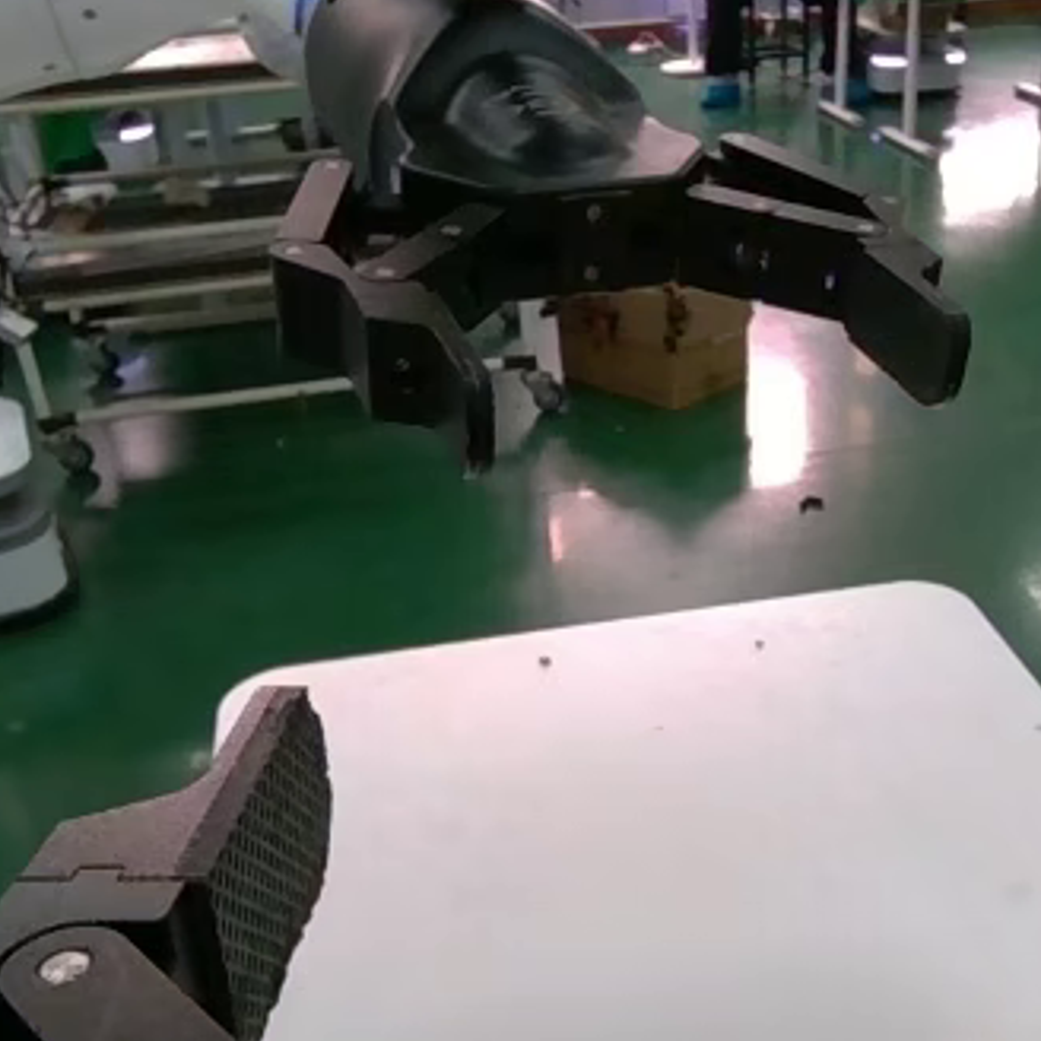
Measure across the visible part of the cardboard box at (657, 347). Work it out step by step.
Physical size ≈ 43.5 cm
Endpoints: (563, 347), (747, 347)
Size in pixels = 747 - 563 = 184 px
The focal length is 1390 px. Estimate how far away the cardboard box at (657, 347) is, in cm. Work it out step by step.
Distance = focal length * physical size / size in pixels = 1390 * 43.5 / 184 = 328.6 cm
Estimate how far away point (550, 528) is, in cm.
259.5
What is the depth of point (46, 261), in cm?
292.5
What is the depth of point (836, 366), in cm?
317.8
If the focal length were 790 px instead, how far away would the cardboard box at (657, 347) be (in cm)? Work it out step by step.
Distance = focal length * physical size / size in pixels = 790 * 43.5 / 184 = 186.8 cm
